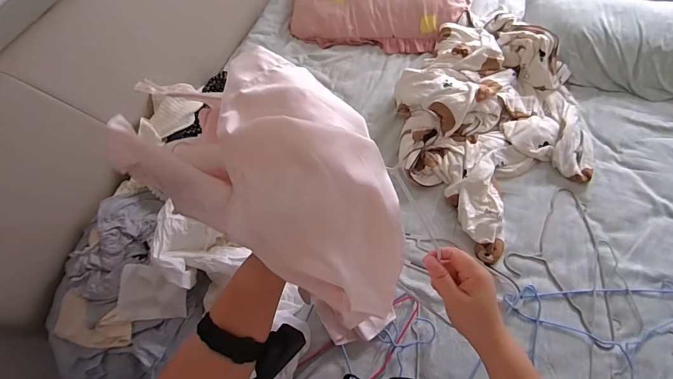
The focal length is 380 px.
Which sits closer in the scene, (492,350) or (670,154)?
(492,350)

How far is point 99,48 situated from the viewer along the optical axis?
1.17 meters

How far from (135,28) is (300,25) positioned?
588 millimetres

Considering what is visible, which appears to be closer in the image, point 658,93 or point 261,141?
point 261,141

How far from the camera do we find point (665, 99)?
1.25m

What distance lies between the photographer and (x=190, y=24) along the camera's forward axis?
136.8 centimetres

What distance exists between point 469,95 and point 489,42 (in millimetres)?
296

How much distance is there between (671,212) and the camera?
40.99 inches

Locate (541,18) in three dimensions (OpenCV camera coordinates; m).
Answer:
(0.744, -0.620, 1.361)

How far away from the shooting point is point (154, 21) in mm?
1275

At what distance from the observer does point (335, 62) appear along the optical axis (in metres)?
1.41

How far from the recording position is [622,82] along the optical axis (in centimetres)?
127.8

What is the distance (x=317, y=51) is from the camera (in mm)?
1469

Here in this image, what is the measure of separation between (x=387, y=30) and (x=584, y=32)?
0.67 meters

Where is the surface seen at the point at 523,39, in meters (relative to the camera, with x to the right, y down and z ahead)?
(0.634, -0.507, 1.274)

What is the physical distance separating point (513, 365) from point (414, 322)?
54.0cm

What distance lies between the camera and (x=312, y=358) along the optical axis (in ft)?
3.00

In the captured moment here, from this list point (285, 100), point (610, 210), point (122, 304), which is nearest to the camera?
point (285, 100)

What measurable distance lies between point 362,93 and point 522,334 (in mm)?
882

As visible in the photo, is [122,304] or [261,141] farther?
[122,304]

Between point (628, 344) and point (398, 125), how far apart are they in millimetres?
829

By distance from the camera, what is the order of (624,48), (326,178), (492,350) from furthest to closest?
(624,48)
(492,350)
(326,178)

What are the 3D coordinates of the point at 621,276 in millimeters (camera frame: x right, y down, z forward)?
(727, 221, 956)
